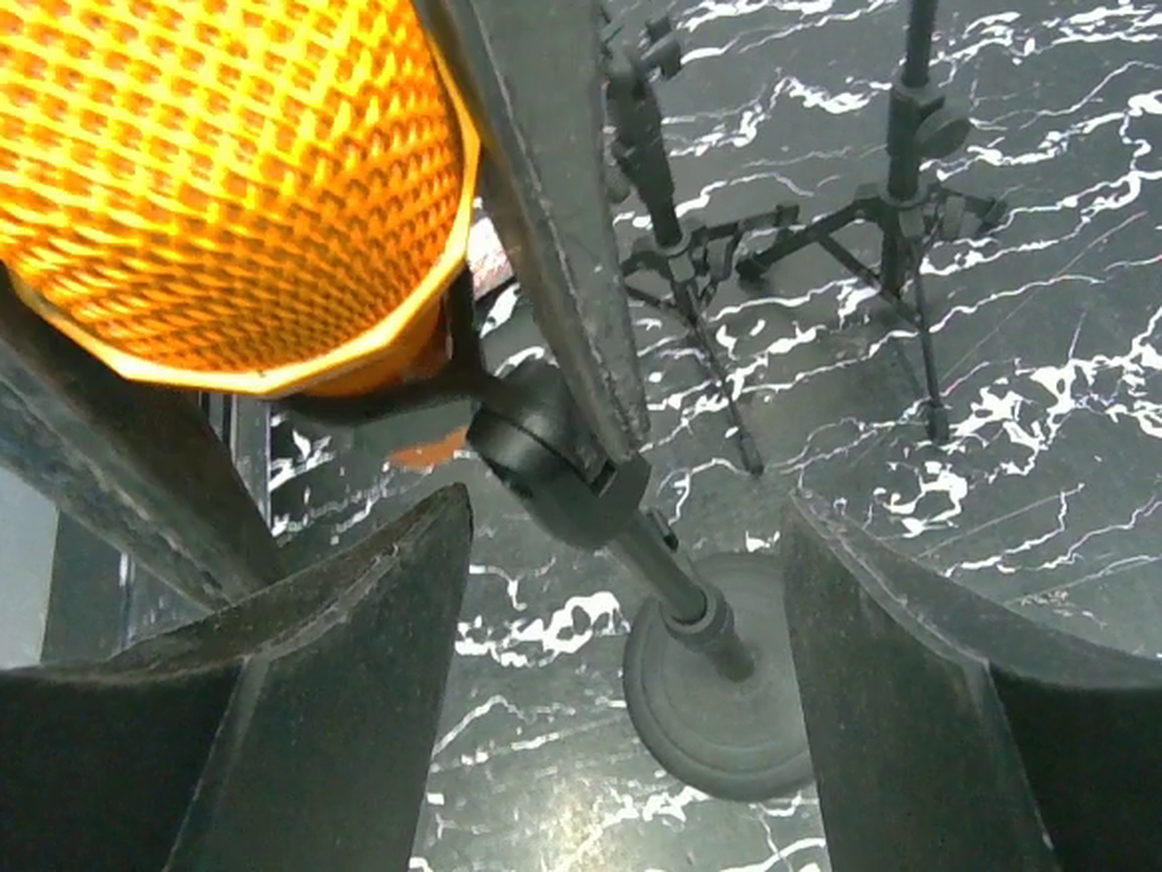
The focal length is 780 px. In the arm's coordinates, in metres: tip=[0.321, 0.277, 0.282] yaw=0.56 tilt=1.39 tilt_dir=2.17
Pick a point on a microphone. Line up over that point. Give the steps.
Microphone: at (237, 140)
Spot straight below the gripper: (622, 505)
Gap right in the picture ≈ -0.008 m
Gap up in the picture ≈ -0.010 m (measured in the arm's xy plane; from this camera angle, the point appears above the landing spot)
Picture right, in the arm's axes = (cos(yaw), sin(yaw)) = (cos(0.56), sin(0.56)) = (0.847, 0.531)
Picture up, in the arm's axes = (-sin(yaw), cos(yaw)) = (-0.531, 0.847)
Move = gap right × picture right + gap up × picture up = -0.008 × (0.847, 0.531) + (-0.010) × (-0.531, 0.847) = (-0.001, -0.013) m
Goal = tip + move = (0.321, 0.277) + (-0.001, -0.013) = (0.320, 0.264) m
Length of the move = √((-0.001)² + (-0.013)²) = 0.013 m
Lined up before moving (within 0.02 m)? 0.013 < 0.02, so yes
